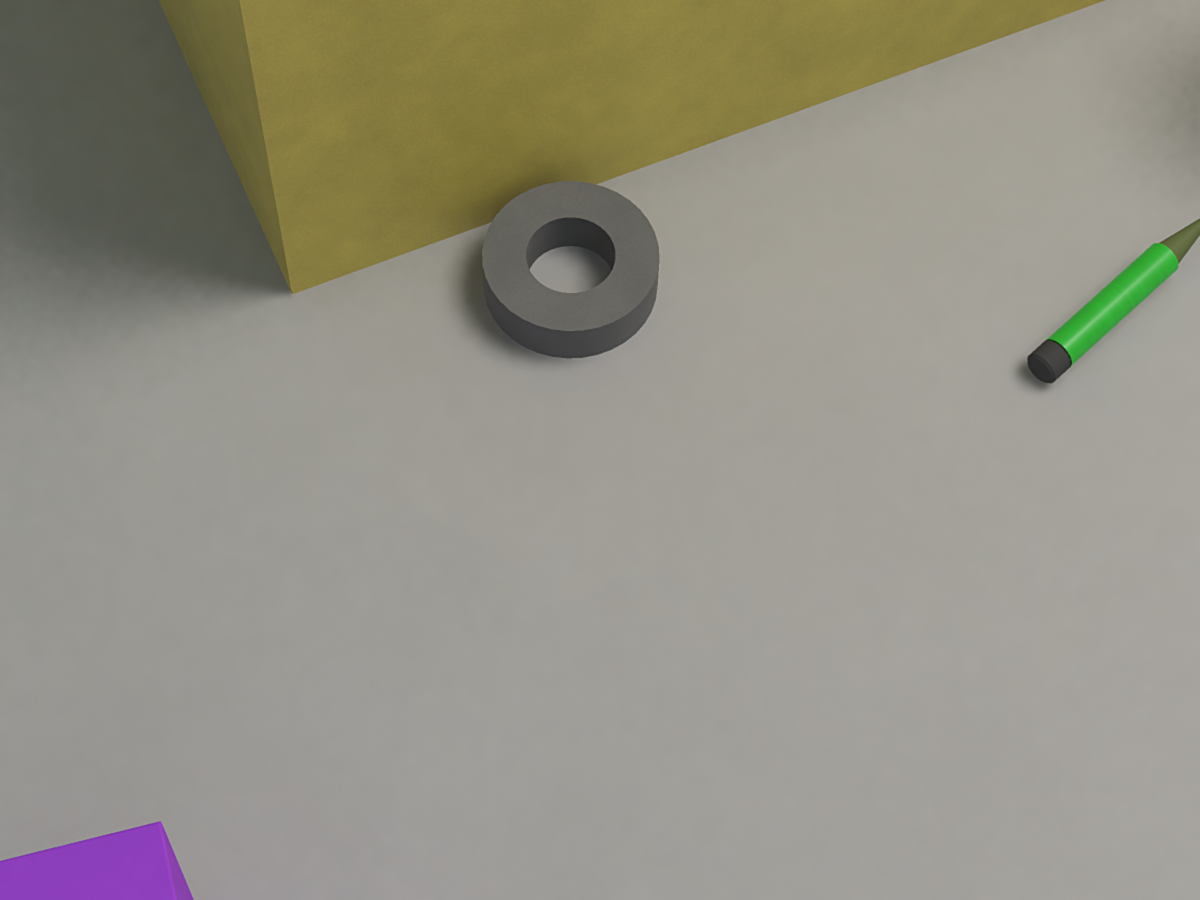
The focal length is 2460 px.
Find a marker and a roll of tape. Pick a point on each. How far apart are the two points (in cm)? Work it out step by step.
Marker: at (1111, 305), depth ≈ 87.9 cm
Roll of tape: at (577, 226), depth ≈ 89.0 cm
Gap in the image plane ≈ 19.3 cm
Depth gap = 89.0 - 87.9 = 1.1 cm
Total distance = sqrt(gap in the image plane^2 + depth gap^2) = sqrt(19.3^2 + 1.1^2) = 19.3 cm
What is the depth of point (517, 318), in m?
0.867
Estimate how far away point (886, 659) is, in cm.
82.7
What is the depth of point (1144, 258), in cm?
88.9
